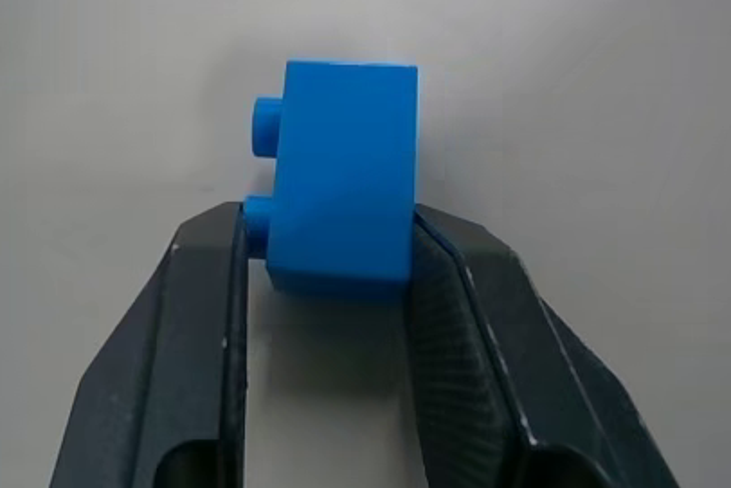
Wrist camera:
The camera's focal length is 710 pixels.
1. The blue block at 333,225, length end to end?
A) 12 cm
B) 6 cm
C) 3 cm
C) 3 cm
